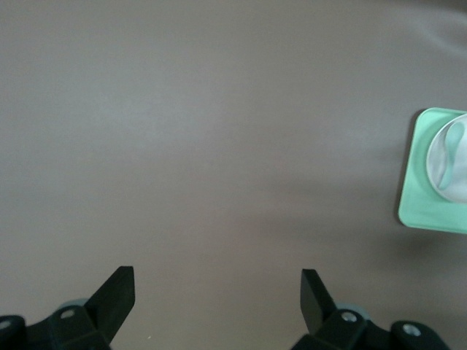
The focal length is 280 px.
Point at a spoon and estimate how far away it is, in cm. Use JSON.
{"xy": [454, 134], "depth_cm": 61.1}
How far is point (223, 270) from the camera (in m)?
0.647
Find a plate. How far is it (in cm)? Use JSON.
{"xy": [454, 192], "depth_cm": 62.0}
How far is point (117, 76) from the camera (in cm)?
60.0
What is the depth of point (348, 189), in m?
0.632
